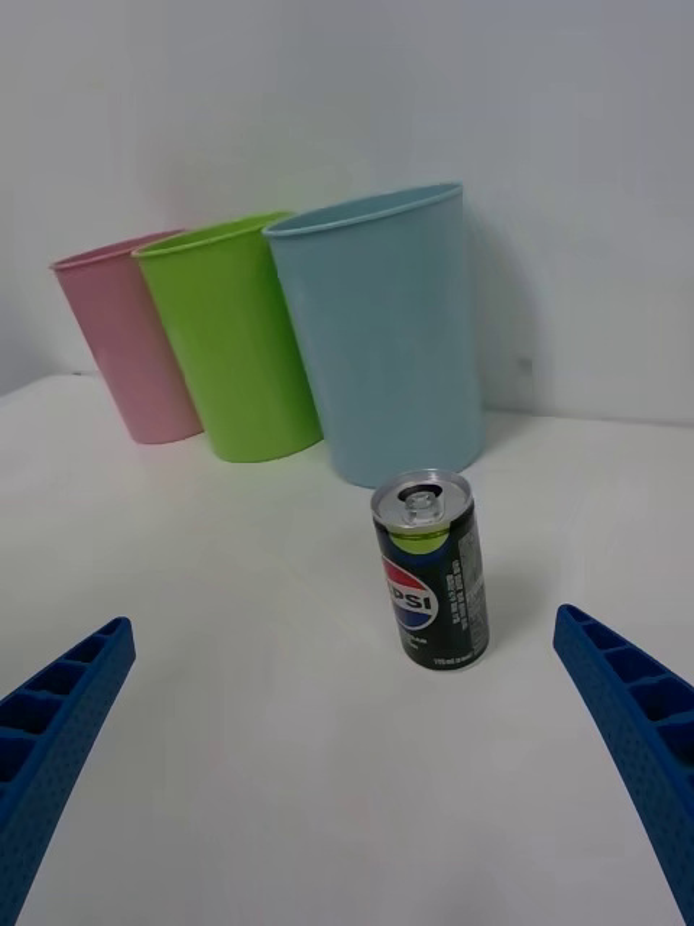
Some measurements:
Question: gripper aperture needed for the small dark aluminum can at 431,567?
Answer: roughly 51 millimetres

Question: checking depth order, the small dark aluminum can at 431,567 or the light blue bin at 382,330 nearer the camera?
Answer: The small dark aluminum can is closer.

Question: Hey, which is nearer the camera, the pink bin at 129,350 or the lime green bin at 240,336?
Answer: The lime green bin is in front.

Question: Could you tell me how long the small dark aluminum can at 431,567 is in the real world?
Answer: around 113 millimetres

